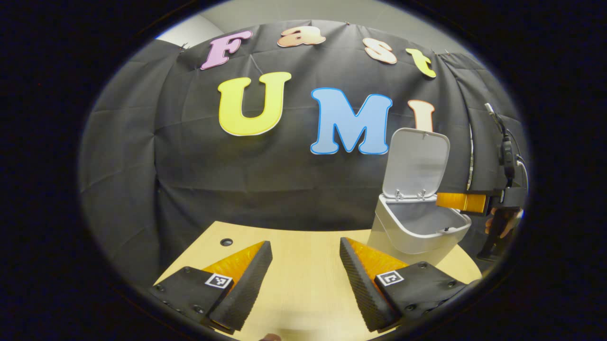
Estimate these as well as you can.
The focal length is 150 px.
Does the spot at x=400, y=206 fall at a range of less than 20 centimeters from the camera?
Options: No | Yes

No

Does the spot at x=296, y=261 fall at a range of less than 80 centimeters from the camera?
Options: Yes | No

Yes

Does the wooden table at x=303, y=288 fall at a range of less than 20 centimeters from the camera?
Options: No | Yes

No

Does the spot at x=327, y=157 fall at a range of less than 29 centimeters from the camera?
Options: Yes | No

No

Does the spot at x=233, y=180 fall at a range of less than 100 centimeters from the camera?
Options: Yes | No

Yes

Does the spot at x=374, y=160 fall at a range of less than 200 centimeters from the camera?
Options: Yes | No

Yes

